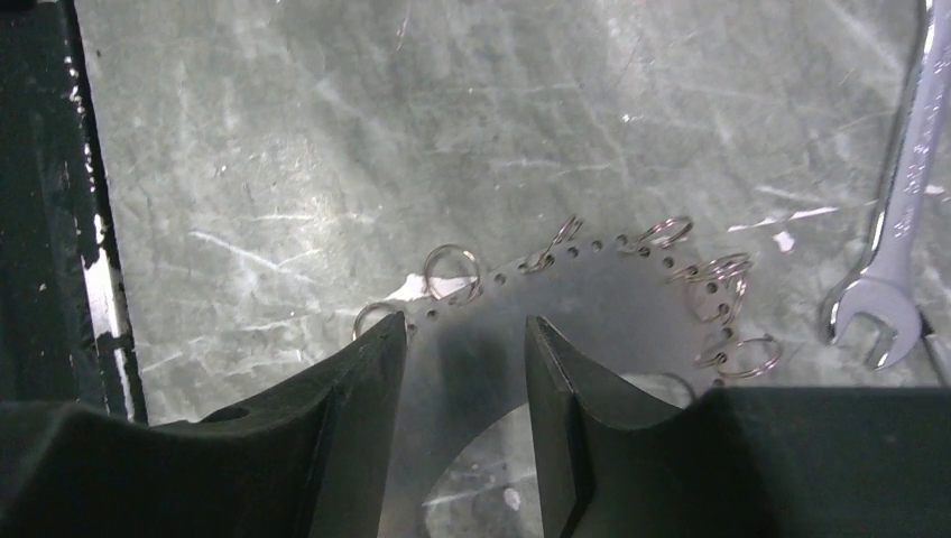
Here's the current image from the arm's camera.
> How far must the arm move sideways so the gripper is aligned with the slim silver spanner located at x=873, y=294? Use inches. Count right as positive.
5.8
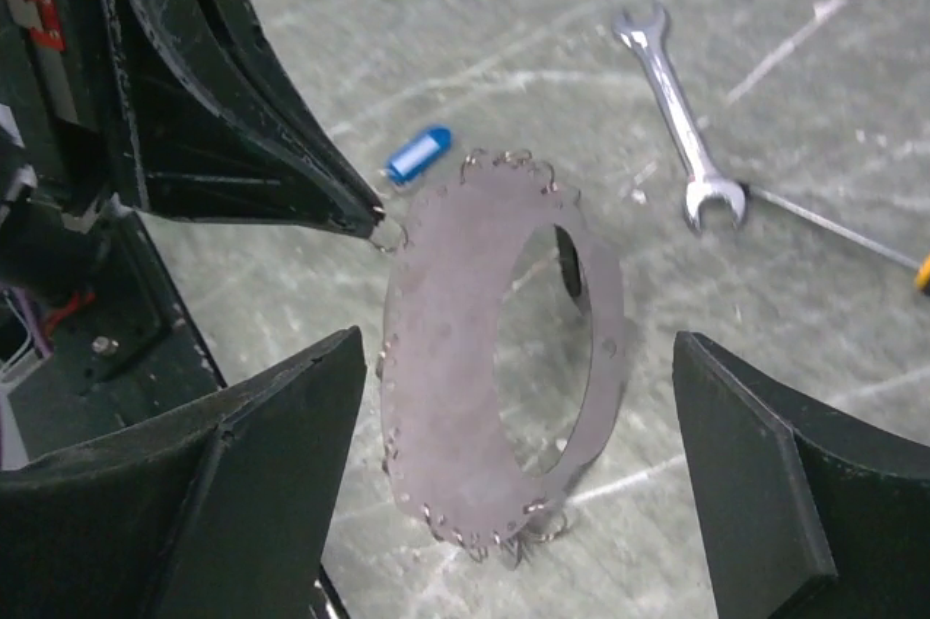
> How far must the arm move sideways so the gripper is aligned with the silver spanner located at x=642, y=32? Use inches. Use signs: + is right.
2.6
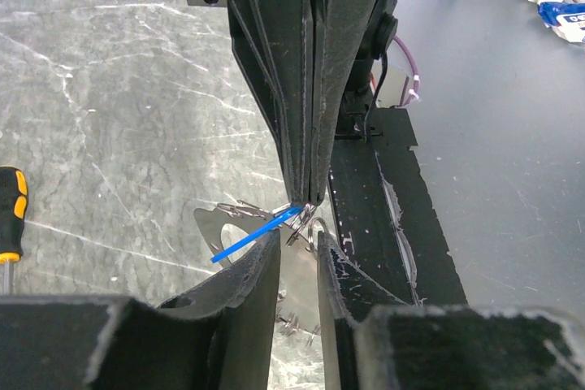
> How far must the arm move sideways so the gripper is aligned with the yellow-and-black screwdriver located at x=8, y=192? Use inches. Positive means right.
-11.6
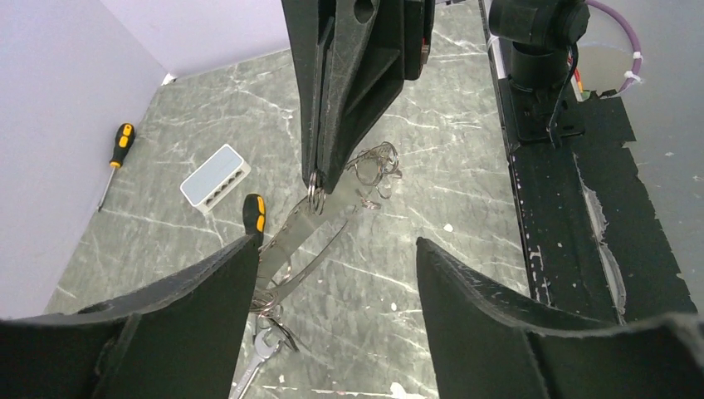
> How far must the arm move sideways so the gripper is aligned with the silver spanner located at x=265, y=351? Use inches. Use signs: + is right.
-3.5
